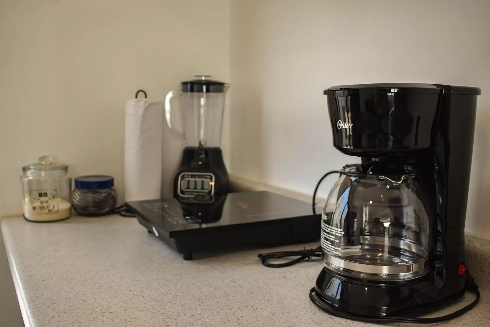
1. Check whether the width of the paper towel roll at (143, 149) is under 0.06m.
no
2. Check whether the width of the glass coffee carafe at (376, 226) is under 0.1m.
no
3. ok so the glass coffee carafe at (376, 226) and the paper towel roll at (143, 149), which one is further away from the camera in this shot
paper towel roll
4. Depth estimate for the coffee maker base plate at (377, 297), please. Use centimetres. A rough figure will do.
89
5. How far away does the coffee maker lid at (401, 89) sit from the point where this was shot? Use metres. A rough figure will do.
0.86
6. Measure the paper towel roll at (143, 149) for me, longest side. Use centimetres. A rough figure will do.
23
